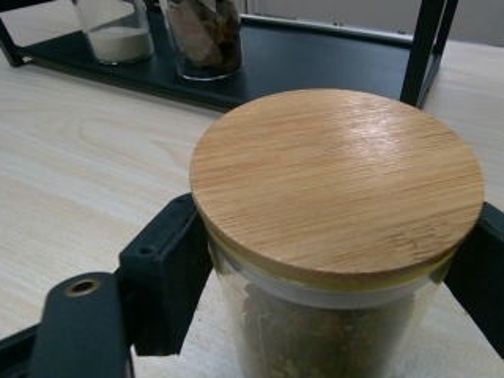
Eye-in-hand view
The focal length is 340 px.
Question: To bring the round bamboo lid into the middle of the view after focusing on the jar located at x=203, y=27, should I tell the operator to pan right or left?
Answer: right

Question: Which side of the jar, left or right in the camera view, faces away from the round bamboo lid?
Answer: left

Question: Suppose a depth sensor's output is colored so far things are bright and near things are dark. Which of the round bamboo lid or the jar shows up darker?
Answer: the round bamboo lid

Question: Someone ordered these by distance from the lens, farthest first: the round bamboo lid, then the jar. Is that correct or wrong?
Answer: wrong

